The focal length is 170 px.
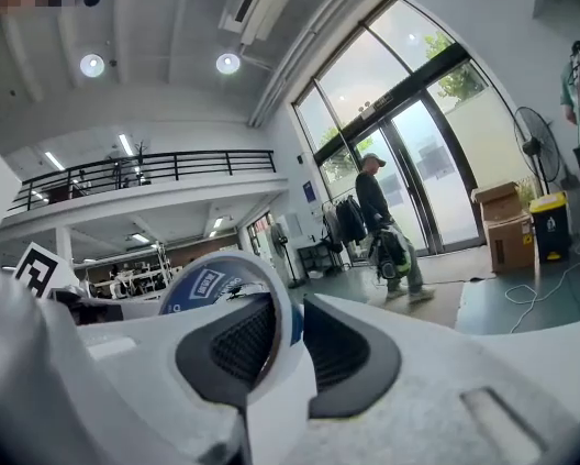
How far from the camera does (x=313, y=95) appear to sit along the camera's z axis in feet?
10.39

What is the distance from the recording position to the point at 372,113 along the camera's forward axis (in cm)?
223.0

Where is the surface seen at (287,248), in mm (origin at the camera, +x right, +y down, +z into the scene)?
(-66, 389, 3910)

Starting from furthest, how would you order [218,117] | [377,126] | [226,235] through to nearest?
1. [226,235]
2. [218,117]
3. [377,126]

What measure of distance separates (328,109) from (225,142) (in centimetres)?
276.2

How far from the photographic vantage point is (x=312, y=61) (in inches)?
97.25

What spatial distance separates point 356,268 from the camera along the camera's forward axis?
3258mm

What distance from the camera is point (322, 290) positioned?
2.83m

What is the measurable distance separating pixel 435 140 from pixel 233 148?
4.38 meters

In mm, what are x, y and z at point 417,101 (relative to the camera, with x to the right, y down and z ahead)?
(1928, -1903, 1644)

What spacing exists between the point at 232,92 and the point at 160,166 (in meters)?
3.07

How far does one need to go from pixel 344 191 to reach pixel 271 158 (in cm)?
246.6

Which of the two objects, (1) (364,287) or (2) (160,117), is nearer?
(1) (364,287)

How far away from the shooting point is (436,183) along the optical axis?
1.87 metres

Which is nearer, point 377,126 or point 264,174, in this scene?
point 377,126

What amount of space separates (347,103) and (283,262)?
3.97m

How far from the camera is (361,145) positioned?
268.3cm

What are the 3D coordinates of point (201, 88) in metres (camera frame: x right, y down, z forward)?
(-2.573, -4.008, 3.379)

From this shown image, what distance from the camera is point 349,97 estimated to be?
2492 mm

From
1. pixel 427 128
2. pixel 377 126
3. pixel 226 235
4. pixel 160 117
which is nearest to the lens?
pixel 427 128

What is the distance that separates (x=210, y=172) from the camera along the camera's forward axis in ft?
11.76

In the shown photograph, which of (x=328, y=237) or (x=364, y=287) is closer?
(x=364, y=287)

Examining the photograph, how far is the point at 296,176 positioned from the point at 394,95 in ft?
8.89
